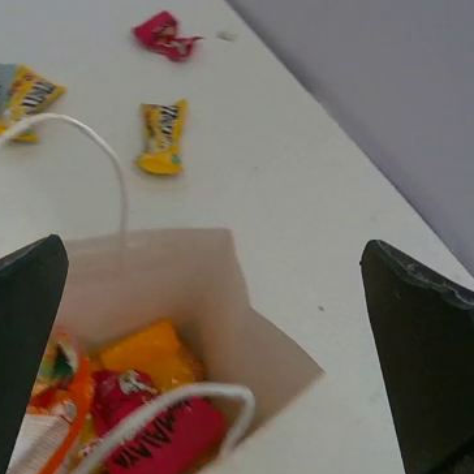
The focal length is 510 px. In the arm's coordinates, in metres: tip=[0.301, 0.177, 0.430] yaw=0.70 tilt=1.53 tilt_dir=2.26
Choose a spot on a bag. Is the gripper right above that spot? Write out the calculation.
Bag: pixel (132, 279)
Where the gripper would land: (136, 437)
Offset right in the image ~ -0.019 m
Offset up in the image ~ 0.084 m
Image right, in the arm's axes = (cos(yaw), sin(yaw)) = (cos(0.70), sin(0.70)) = (0.765, 0.644)
Image up, in the arm's axes = (-sin(yaw), cos(yaw)) = (-0.644, 0.765)
Move = offset right * image right + offset up * image up = -0.019 * (0.765, 0.644) + 0.084 * (-0.644, 0.765) = (-0.069, 0.052) m
Target = tip + move = (0.301, 0.177) + (-0.069, 0.052) = (0.232, 0.229) m
Distance to move = sqrt((-0.069)**2 + 0.052**2) = 0.086 m
Lined up (within 0.02 m)? 0.086 >= 0.02, so no
